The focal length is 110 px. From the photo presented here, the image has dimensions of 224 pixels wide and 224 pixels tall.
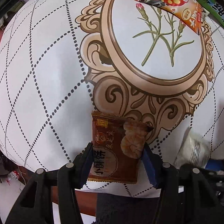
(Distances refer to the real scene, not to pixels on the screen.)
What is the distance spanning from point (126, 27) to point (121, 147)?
129 mm

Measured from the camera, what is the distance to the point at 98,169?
0.104 m

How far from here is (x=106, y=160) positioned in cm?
10.2

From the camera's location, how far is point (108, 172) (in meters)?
0.104

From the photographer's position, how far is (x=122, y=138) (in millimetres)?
99

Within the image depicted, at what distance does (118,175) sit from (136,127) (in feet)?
0.194

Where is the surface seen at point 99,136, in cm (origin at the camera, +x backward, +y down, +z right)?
(-9.9, 2.3, -1.2)

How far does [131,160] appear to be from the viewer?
10.2 centimetres

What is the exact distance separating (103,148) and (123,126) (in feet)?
0.094

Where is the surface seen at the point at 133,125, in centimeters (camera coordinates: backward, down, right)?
(-9.9, 1.3, 2.0)

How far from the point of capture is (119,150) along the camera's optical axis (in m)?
0.100

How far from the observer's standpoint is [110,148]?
10.0 centimetres

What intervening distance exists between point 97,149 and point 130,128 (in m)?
0.039

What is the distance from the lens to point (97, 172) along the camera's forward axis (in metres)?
0.105

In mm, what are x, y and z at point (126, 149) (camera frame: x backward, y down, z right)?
(-100, 36, 14)

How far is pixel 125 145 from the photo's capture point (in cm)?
10.0
